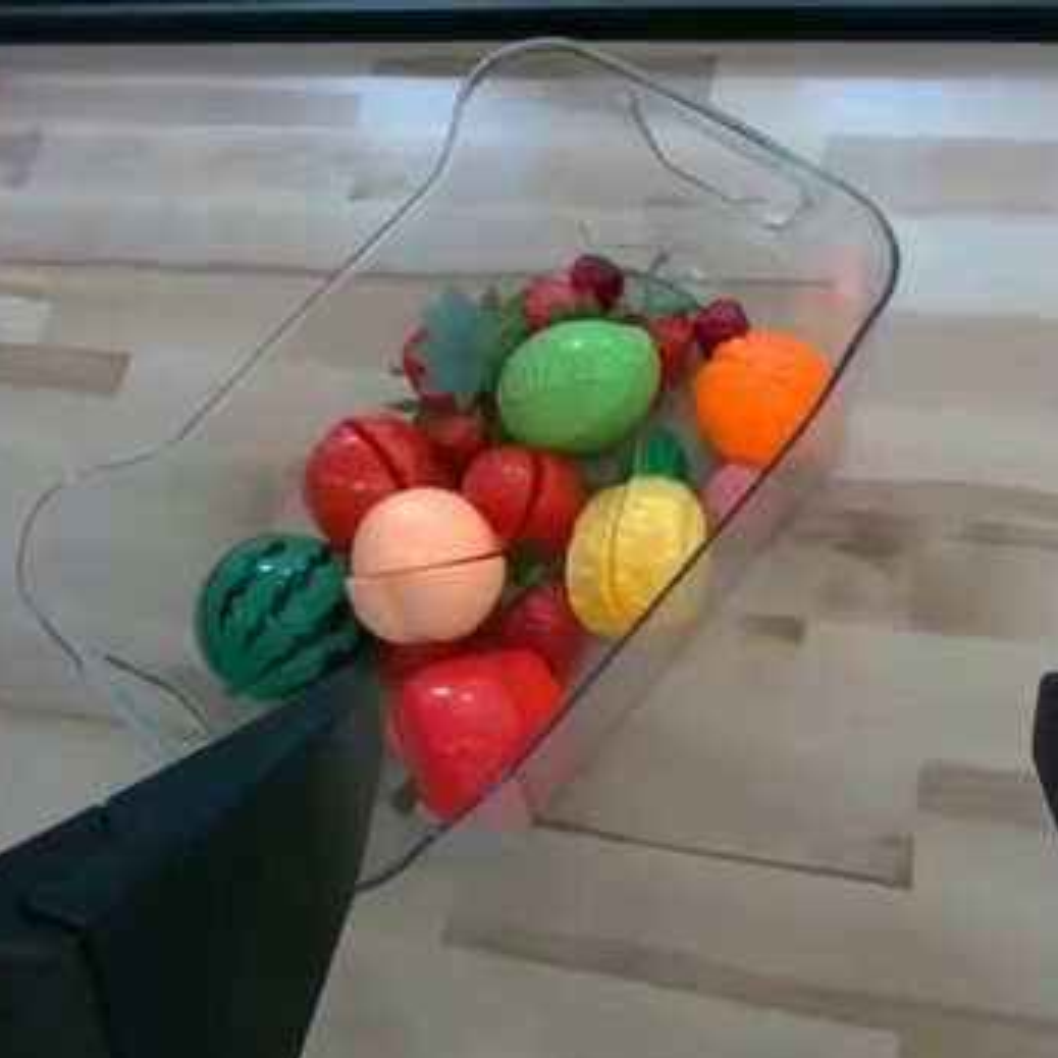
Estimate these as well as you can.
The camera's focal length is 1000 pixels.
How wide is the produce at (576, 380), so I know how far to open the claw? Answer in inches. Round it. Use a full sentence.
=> The estimated width of the produce at (576, 380) is 2 inches.
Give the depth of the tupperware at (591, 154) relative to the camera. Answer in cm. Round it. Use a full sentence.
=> The tupperware at (591, 154) is at a depth of 45 centimetres.
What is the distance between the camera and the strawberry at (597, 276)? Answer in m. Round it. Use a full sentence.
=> From where the picture was taken, the strawberry at (597, 276) is about 0.40 metres away.
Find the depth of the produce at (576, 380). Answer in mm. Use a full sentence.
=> From where the picture was taken, the produce at (576, 380) is about 353 millimetres away.
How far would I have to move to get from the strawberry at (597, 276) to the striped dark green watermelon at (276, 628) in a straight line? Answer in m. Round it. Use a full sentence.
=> The distance separating the strawberry at (597, 276) and the striped dark green watermelon at (276, 628) is roughly 0.18 metres.
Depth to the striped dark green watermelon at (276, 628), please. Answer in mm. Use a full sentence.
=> The camera sees the striped dark green watermelon at (276, 628) at a depth of 336 millimetres.
